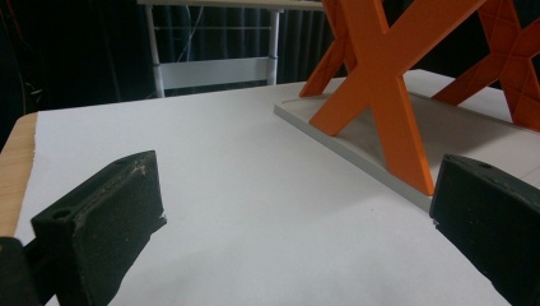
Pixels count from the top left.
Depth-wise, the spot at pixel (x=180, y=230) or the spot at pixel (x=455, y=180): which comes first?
the spot at pixel (x=455, y=180)
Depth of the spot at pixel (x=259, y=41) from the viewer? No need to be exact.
221 cm
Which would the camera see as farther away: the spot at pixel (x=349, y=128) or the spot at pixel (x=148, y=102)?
the spot at pixel (x=148, y=102)
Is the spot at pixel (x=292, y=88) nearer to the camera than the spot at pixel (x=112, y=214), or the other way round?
the spot at pixel (x=112, y=214)
